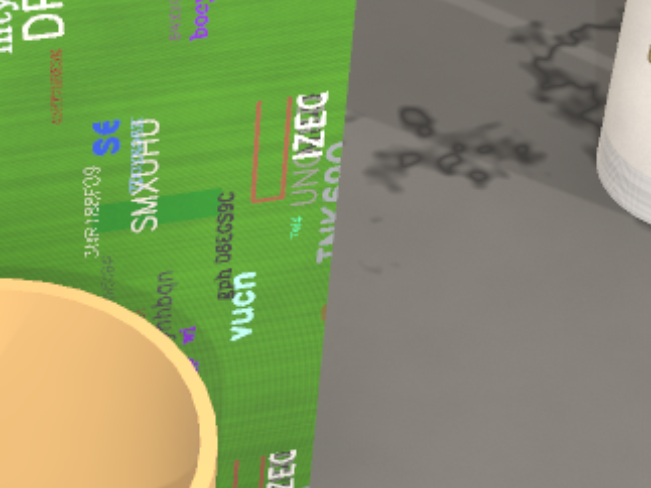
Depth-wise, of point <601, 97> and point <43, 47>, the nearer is point <43, 47>.
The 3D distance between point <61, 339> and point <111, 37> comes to 59 mm.
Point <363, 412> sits 523 mm from the camera.
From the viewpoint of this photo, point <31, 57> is 391 mm away.
